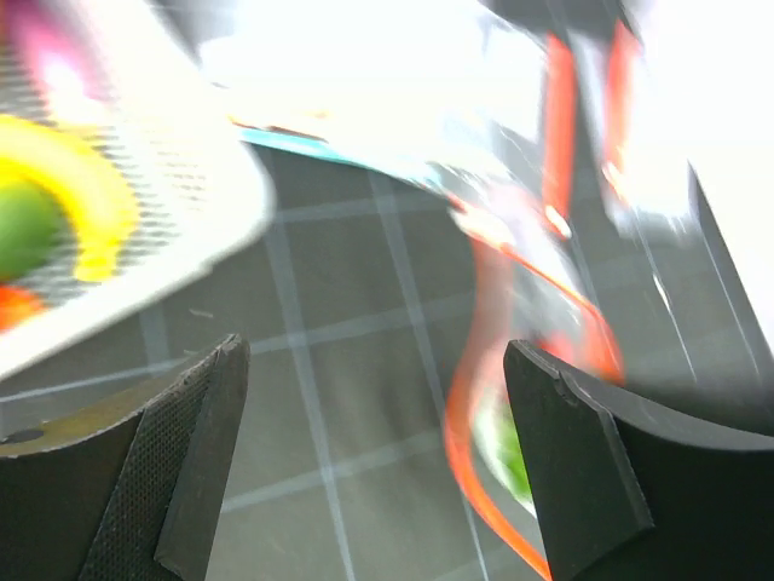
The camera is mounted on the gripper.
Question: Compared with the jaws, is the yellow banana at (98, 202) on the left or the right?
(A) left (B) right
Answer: (A)

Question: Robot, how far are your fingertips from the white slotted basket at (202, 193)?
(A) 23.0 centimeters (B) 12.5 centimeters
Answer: (A)

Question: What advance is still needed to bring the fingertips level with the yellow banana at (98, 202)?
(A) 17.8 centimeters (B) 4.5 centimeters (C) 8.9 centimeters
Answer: (A)

